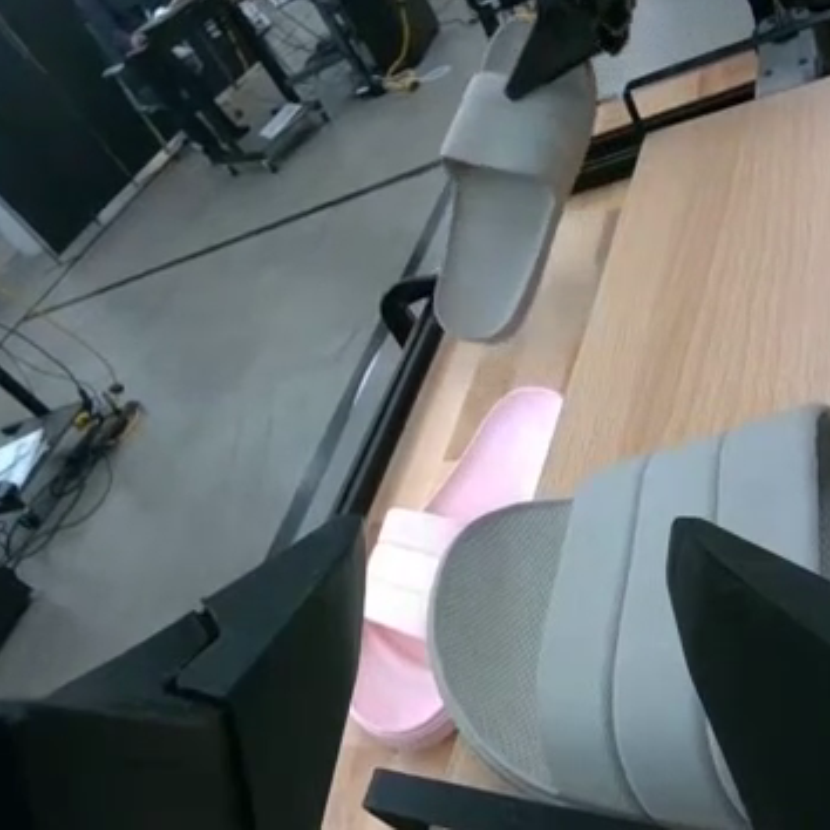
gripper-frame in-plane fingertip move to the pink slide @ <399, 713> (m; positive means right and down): (-0.039, 0.243)
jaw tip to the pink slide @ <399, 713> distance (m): 0.344
